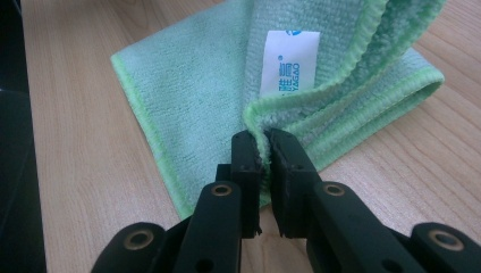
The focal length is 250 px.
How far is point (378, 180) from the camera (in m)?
0.105
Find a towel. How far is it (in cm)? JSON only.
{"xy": [190, 71], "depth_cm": 14.4}
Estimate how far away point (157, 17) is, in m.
0.193
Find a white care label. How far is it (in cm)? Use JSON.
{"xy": [290, 44], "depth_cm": 8.9}
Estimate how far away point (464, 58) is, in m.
0.123
